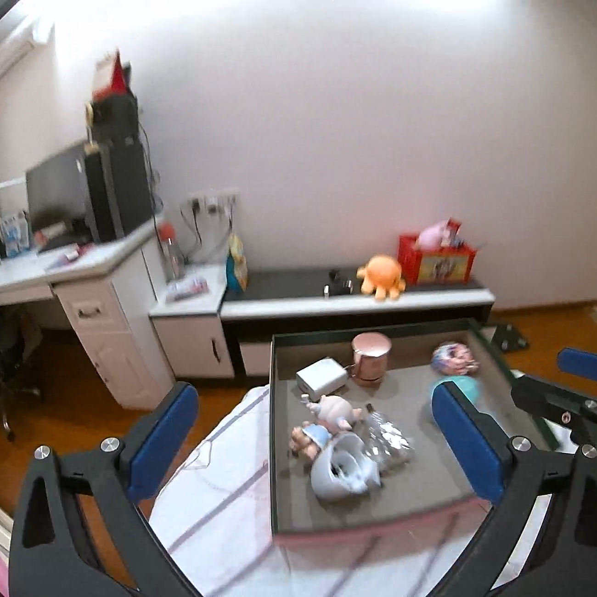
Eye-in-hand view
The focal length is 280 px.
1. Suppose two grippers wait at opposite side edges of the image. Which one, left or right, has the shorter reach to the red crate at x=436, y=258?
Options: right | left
right
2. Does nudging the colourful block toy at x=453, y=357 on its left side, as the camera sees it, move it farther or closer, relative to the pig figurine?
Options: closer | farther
farther
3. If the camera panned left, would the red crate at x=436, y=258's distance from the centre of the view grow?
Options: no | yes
yes
